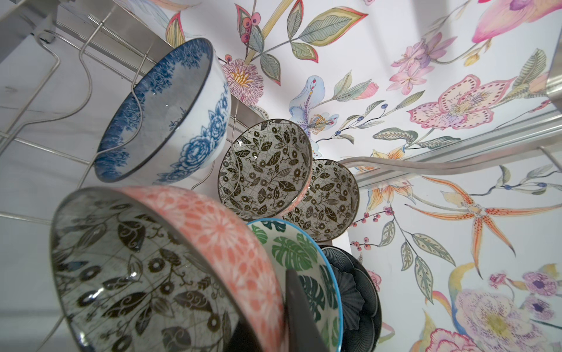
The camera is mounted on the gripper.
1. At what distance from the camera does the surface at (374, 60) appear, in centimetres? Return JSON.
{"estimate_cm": 30.5}
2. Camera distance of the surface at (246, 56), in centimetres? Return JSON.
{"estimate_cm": 28.8}
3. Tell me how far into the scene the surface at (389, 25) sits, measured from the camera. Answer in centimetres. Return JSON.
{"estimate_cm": 26.1}
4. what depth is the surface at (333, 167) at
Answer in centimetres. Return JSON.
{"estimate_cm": 30.6}
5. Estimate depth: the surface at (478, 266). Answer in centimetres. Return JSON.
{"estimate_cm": 41.1}
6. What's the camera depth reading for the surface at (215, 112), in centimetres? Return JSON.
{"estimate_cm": 12.5}
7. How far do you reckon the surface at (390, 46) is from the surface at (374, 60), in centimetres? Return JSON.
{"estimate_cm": 2.6}
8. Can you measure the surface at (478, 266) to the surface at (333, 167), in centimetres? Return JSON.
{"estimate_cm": 40.3}
